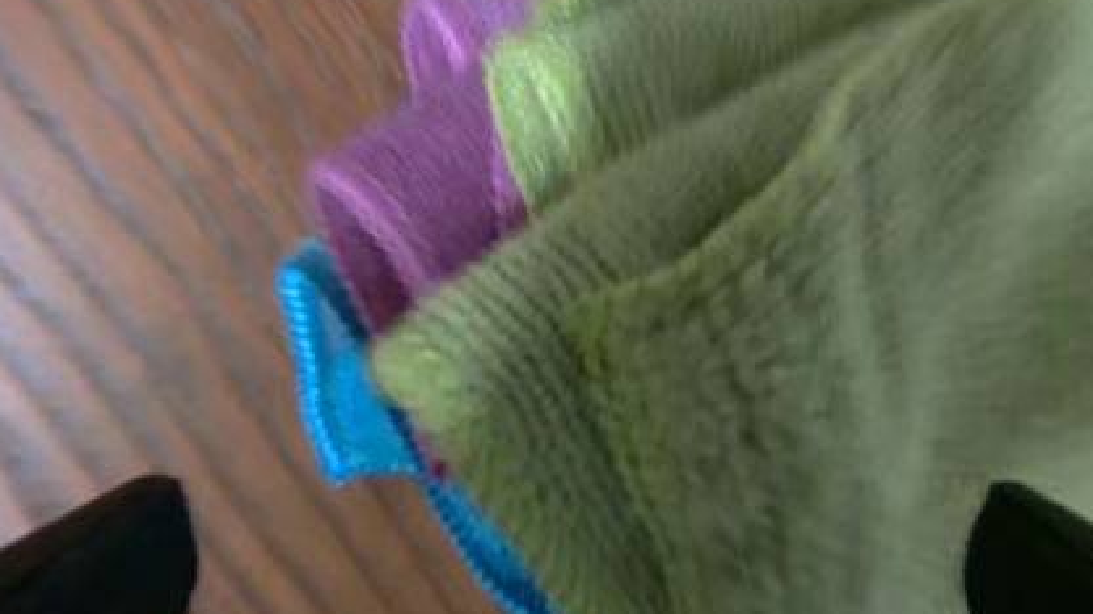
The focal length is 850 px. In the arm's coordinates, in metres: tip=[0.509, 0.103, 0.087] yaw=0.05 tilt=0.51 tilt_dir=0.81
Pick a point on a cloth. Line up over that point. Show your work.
Cloth: at (360, 431)
Where the gripper would land: (399, 333)
Error right in the image: about -0.010 m
Error up in the image: about -0.017 m
Image right, in the arm's axes = (cos(yaw), sin(yaw)) = (cos(0.05), sin(0.05)) = (0.999, 0.050)
Image up, in the arm's axes = (-sin(yaw), cos(yaw)) = (-0.050, 0.999)
Move = error right * image right + error up * image up = -0.010 * (0.999, 0.050) + (-0.017) * (-0.050, 0.999) = (-0.009, -0.017) m
Goal = tip + move = (0.509, 0.103) + (-0.009, -0.017) = (0.500, 0.086) m
Length of the move = sqrt((-0.009)^2 + (-0.017)^2) = 0.019 m
Lined up before the move (within 0.02 m)? 0.019 < 0.02, so yes
